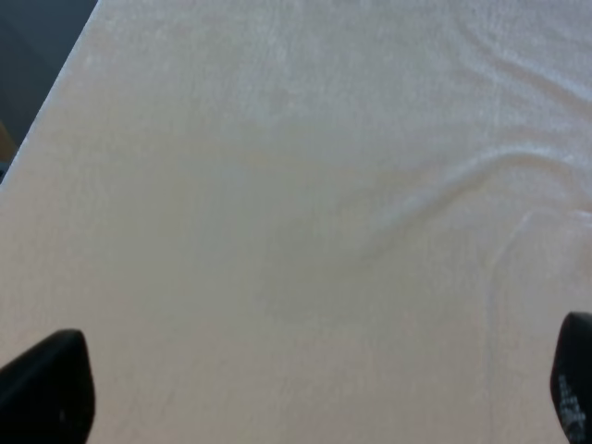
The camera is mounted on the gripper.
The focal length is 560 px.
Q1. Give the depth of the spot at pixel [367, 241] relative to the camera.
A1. The depth is 39 centimeters.

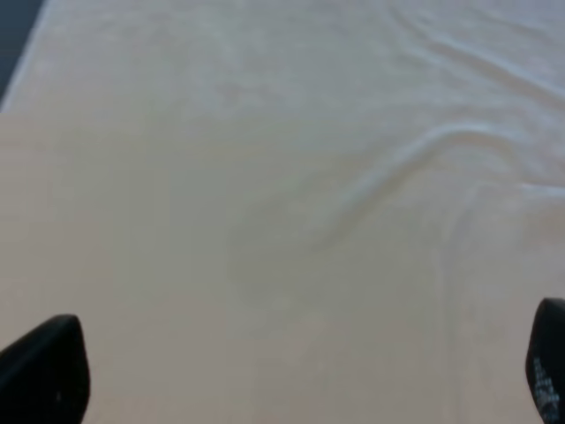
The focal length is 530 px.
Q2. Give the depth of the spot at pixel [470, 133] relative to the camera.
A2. The depth is 44 centimeters.

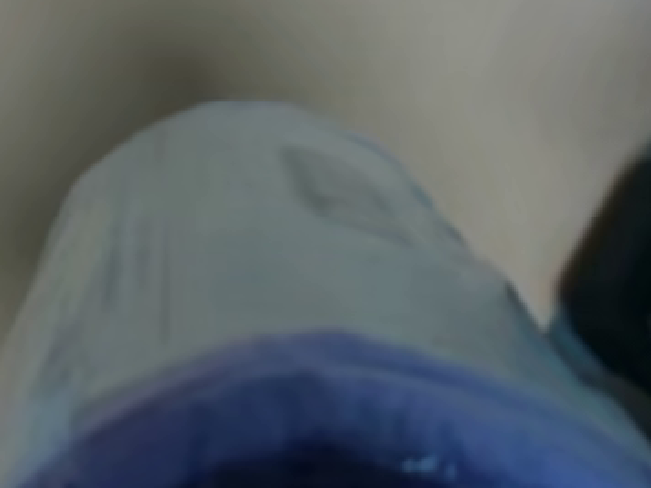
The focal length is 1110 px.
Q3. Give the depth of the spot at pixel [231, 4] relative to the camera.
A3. The depth is 32 centimeters.

